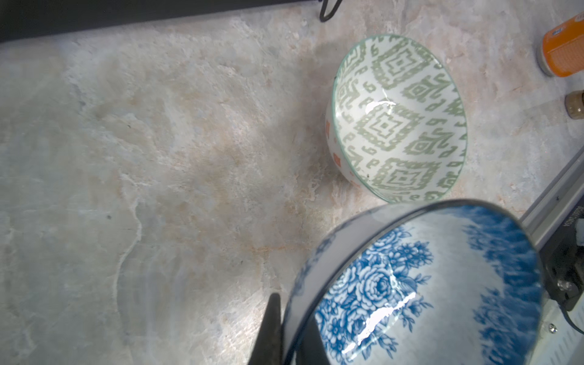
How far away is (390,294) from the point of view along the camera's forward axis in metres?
0.125

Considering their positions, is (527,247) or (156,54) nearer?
(527,247)

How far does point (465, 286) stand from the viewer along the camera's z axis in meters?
0.108

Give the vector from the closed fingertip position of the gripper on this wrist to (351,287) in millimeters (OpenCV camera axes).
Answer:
(38, 4, 25)

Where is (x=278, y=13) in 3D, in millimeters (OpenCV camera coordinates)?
(-8, -151, 189)

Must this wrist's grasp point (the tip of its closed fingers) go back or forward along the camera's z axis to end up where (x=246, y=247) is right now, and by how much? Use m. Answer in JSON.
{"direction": "forward", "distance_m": 0.069}

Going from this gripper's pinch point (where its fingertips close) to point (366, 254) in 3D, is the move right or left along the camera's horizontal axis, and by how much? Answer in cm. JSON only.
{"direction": "right", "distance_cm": 4.7}

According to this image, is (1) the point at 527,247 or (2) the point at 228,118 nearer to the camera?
(1) the point at 527,247

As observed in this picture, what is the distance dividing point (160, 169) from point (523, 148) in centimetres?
42.4

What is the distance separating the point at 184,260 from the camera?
5.92 inches

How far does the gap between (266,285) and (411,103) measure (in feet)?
0.640

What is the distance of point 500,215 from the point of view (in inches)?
3.19

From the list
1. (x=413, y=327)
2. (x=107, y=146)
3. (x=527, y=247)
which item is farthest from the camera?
(x=107, y=146)

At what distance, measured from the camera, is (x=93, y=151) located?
0.464ft

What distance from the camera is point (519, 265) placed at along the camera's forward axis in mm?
89

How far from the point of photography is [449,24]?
0.252 meters

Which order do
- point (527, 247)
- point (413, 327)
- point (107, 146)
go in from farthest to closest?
point (107, 146)
point (413, 327)
point (527, 247)

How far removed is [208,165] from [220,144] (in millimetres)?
19

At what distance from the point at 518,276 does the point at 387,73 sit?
153 mm

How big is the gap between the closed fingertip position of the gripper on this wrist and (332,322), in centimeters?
3.8

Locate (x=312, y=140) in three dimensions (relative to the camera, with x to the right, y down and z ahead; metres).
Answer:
(0.023, -0.039, 0.187)

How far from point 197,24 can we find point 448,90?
0.692 ft

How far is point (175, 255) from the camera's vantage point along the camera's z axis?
0.489ft

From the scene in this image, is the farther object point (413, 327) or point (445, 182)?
point (445, 182)

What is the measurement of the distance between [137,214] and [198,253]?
4.9cm

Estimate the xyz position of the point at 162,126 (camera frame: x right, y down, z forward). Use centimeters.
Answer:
(-9.4, -4.3, 15.5)

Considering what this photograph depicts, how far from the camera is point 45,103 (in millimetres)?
136
